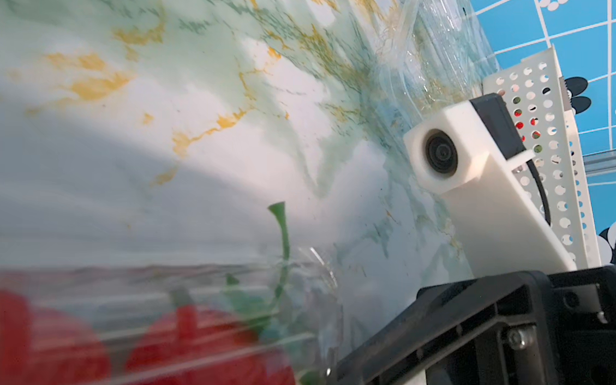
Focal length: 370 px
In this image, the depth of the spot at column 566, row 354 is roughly 0.110 meters.
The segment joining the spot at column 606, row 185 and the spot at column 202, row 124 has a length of 0.905 meters.
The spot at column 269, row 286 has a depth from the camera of 0.141 meters.
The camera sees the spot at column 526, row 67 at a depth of 0.364 meters.
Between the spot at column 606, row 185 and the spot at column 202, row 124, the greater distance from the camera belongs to the spot at column 606, row 185.
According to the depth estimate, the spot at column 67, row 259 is 0.102 meters from the camera.
